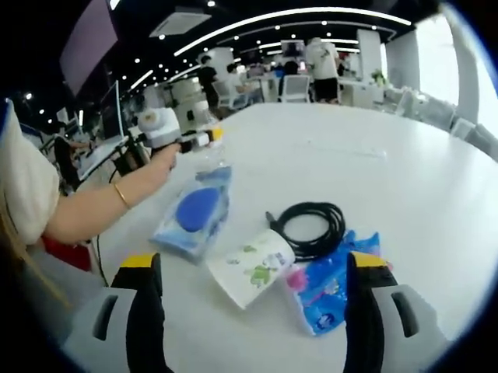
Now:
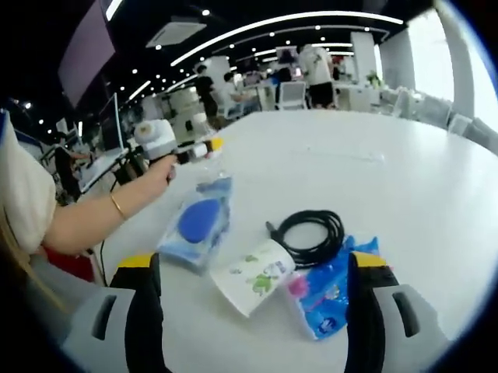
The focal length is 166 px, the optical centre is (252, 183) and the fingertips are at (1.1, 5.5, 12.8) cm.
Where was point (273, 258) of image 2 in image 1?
[272, 249]
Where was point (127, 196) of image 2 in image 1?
[130, 185]
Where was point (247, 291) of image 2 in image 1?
[245, 283]
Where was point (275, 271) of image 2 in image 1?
[274, 263]
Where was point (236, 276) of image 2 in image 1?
[234, 266]
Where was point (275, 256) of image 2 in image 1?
[275, 247]
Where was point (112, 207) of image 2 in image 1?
[116, 197]
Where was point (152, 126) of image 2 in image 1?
[157, 114]
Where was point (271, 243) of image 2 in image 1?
[270, 233]
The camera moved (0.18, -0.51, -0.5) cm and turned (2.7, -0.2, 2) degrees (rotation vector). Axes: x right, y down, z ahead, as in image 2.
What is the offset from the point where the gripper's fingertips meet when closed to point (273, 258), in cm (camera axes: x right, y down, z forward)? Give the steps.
In image 1: (272, 249)
Lens distortion: small
Corrected for the turn = (272, 249) rotated by (-2.7, 0.2, -2) degrees = (275, 257)
Disparity in x = 275 - 273 = 2 px, too small to triangulate
Estimated depth ≈ 15.8 cm
Right of the camera ≈ 2.2 cm
Down from the camera ≈ 7.8 cm
Offset = (right, down, depth) - fingertips = (2.2, 7.8, 15.8) - (1.1, 5.5, 12.8) = (1.1, 2.3, 3.0) cm
Between the fingers? no
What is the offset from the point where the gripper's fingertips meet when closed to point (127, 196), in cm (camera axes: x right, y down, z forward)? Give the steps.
In image 1: (130, 185)
Lens distortion: too large to triangulate
Estimated depth ≈ 21.0 cm
Right of the camera ≈ -20.2 cm
Down from the camera ≈ 2.1 cm
Offset = (right, down, depth) - fingertips = (-20.2, 2.1, 21.0) - (1.1, 5.5, 12.8) = (-21.3, -3.4, 8.2) cm
Between the fingers? no
